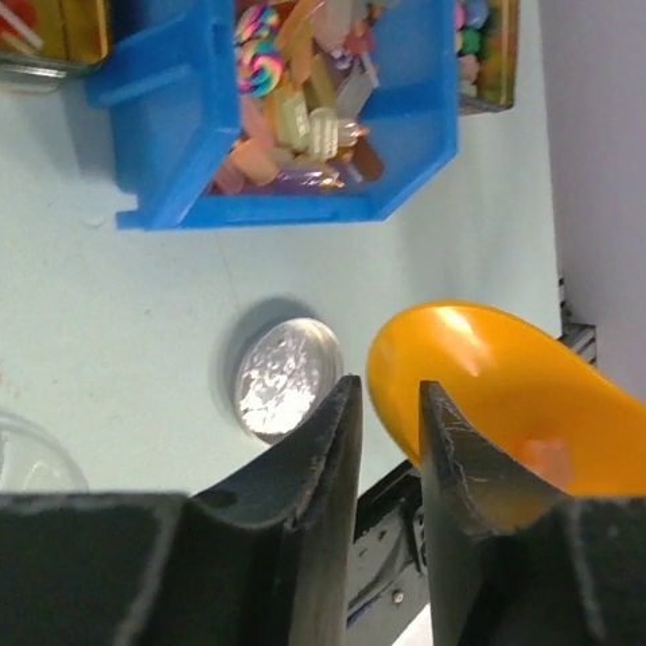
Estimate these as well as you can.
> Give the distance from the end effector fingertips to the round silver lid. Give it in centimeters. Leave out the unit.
24.4
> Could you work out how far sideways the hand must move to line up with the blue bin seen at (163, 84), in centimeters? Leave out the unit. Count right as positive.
-8.7
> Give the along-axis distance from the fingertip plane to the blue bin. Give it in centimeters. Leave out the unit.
13.3
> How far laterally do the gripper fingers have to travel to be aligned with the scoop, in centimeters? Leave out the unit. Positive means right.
5.0
